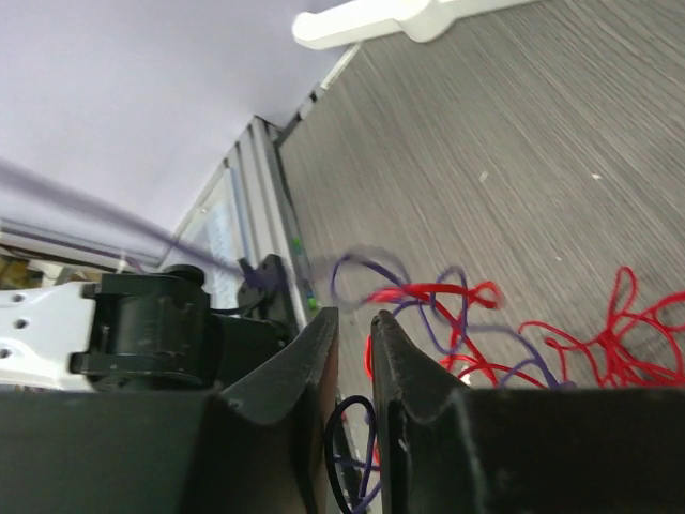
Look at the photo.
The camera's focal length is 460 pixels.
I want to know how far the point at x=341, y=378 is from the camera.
33.8 cm
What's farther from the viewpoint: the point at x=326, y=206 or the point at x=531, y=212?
the point at x=326, y=206
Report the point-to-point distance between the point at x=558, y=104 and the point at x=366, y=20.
20.9 cm
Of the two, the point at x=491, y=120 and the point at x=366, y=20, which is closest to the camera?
the point at x=491, y=120
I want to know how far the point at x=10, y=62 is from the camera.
45.5 cm
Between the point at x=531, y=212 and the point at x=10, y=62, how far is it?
49.6 cm
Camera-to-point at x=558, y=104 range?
25.7 cm
